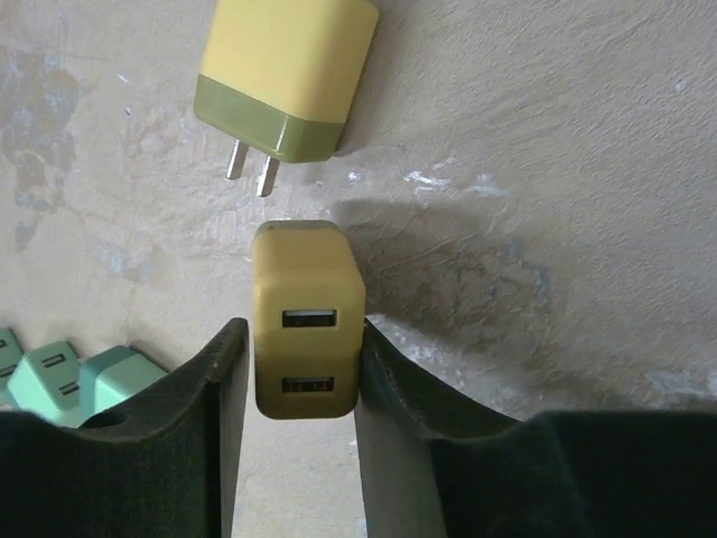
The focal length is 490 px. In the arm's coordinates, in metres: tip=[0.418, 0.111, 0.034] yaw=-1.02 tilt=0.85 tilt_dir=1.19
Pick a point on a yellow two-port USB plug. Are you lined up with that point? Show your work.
Yellow two-port USB plug: at (307, 315)
Where the gripper would land if lowered vertically: (336, 308)
Offset right in the picture ≈ 0.019 m (measured in the arm's xy plane; from this camera angle, the point appears left of the landing spot)
Offset up in the picture ≈ 0.013 m
Picture right, in the arm's axes = (cos(yaw), sin(yaw)) = (cos(-1.02), sin(-1.02)) = (0.523, -0.852)
Picture up, in the arm's axes = (-sin(yaw), cos(yaw)) = (0.852, 0.523)
Move = offset right × picture right + offset up × picture up = 0.019 × (0.523, -0.852) + 0.013 × (0.852, 0.523) = (0.021, -0.009) m
Goal = tip + move = (0.418, 0.111) + (0.021, -0.009) = (0.439, 0.102) m
Length of the move = √(0.021² + (-0.009)²) = 0.023 m
Lined up (within 0.02 m)? 0.023 ≥ 0.02, so no
